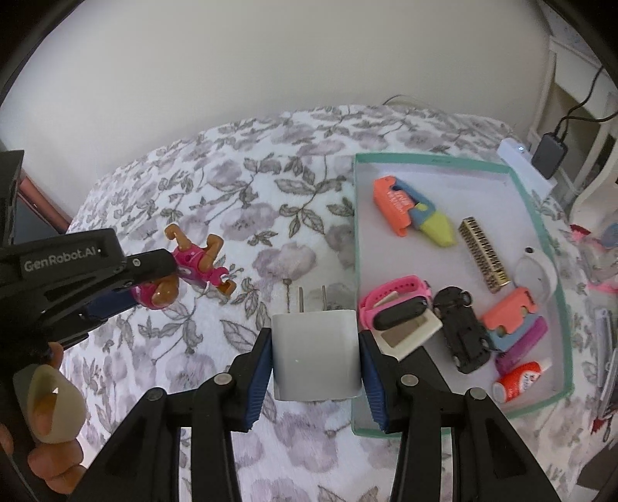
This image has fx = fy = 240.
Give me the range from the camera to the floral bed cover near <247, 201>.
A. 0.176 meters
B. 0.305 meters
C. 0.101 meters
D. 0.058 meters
B.
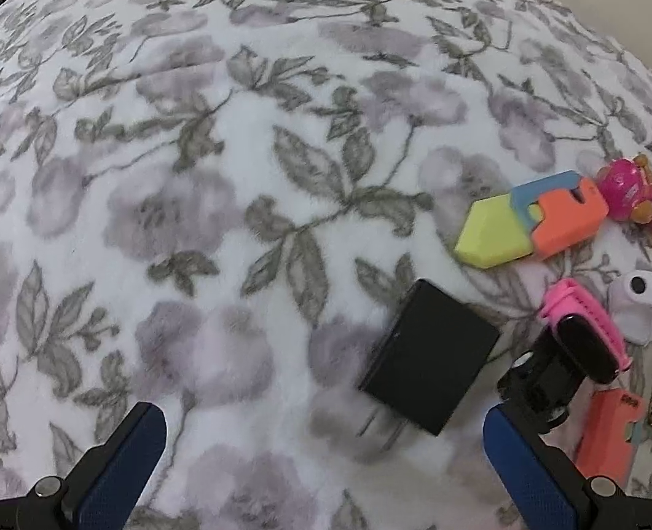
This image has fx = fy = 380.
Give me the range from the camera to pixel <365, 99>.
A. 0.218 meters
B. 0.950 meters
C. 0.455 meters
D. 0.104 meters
A.
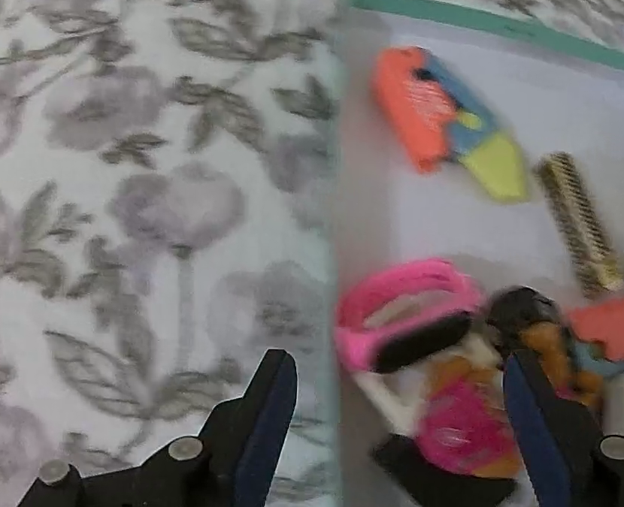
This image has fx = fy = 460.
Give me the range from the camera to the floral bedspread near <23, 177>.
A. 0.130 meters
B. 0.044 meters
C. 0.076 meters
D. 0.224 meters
D.
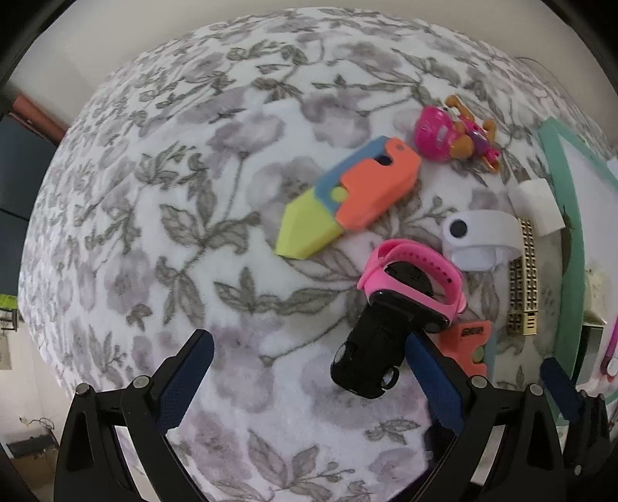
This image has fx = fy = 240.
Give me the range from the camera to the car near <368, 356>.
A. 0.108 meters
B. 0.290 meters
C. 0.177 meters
A.
